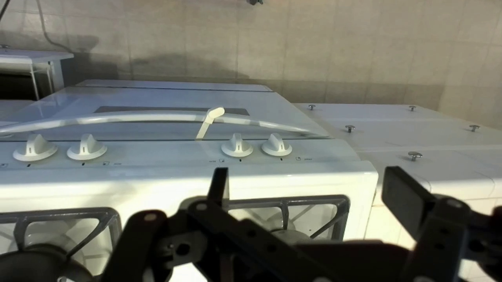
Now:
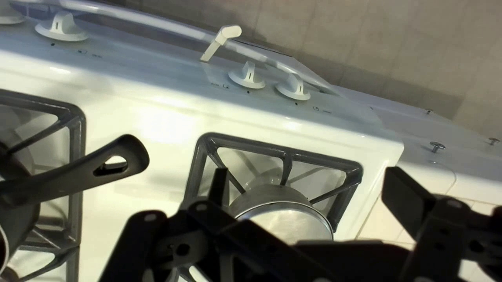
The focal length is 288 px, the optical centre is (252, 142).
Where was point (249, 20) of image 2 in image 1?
[230, 65]
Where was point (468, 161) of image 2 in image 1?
[444, 162]
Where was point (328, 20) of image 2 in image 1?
[301, 47]
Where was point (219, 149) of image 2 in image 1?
[227, 211]
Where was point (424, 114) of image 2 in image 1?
[408, 111]
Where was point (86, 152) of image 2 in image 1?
hidden
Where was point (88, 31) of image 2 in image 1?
[105, 143]
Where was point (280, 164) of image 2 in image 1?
[280, 210]
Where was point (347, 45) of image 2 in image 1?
[323, 64]
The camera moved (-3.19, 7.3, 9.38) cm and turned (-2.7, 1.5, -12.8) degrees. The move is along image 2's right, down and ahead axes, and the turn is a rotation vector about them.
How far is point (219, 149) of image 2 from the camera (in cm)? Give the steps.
Same point in image 1: (227, 211)
Lens distortion: small
Without the rotation = (227, 211) rotated by (2.7, -1.5, 12.8) degrees = (207, 189)
Parallax in y = 189 - 149 = 40 px
Pixels from centre = 189 - 142 = 47 px
Depth = (focal length * move down - pixels from centre * move ahead) / parallax = (288 * 7.3 - 47 * 9.38) / 40 = (2102.4 - 440.86) / 40 = 1661.54 / 40 = 41.5 cm
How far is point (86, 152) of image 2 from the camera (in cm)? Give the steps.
Same point in image 1: hidden, so can't triangulate
Depth ~ 38.3 cm
